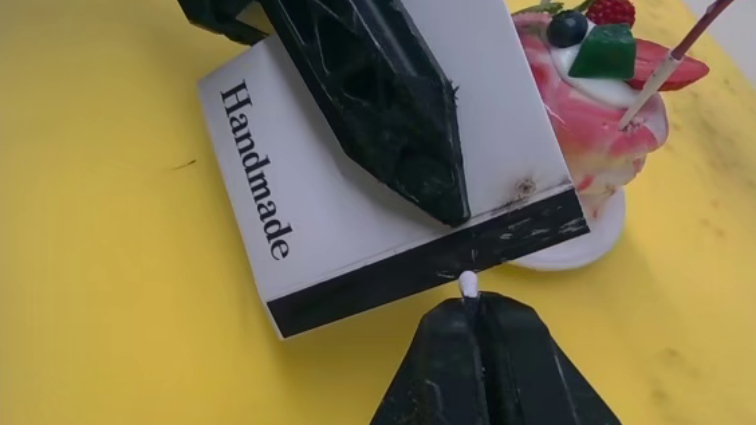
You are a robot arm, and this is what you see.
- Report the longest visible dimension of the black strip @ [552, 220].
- It's 3.4 inches long.
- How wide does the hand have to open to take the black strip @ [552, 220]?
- My estimate is 0.4 inches.
